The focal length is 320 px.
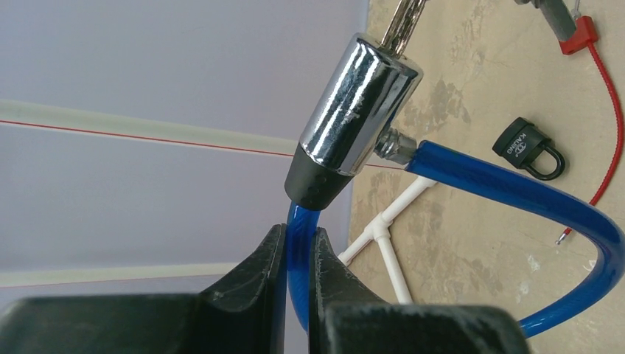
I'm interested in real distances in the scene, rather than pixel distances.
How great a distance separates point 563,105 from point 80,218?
2.651ft

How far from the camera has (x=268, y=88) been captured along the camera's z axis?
2.472 ft

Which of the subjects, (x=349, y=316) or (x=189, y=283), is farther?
(x=189, y=283)

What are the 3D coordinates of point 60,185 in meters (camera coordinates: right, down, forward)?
(-0.478, 0.011, 0.583)

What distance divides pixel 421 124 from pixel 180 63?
0.515m

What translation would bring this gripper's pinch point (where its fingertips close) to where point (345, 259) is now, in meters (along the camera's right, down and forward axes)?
(0.076, 0.172, 0.628)

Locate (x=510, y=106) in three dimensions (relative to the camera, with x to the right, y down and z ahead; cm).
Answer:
(28.5, -10.8, 46.4)

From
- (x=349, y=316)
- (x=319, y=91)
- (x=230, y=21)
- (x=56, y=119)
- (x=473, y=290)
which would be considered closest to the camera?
(x=349, y=316)

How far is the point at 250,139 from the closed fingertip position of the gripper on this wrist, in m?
0.274

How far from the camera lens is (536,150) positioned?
0.409 metres

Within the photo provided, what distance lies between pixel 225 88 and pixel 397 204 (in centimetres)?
45.3

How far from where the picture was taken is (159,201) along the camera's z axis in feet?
2.153

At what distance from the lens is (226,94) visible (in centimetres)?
71.0

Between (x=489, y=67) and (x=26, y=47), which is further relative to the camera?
(x=26, y=47)

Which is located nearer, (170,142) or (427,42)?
(170,142)

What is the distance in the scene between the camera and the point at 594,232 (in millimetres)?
123

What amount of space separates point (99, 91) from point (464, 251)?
2.377 ft

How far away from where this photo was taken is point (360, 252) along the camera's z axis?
29.98 inches

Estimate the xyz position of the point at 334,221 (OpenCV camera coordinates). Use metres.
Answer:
(0.044, 0.109, 0.830)

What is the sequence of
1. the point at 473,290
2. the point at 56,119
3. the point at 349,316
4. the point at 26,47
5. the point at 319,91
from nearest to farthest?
the point at 349,316, the point at 56,119, the point at 473,290, the point at 26,47, the point at 319,91

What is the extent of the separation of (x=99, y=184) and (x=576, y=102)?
78.4 centimetres

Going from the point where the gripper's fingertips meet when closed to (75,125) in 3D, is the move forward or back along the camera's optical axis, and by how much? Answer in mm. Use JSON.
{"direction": "forward", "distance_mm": 174}

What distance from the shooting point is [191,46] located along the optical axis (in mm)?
674

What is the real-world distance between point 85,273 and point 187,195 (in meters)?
0.233

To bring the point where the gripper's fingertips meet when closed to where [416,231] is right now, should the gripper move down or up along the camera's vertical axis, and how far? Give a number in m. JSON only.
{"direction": "down", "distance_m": 0.076}

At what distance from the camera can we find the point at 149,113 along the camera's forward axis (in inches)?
25.33

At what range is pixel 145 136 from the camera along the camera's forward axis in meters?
0.350
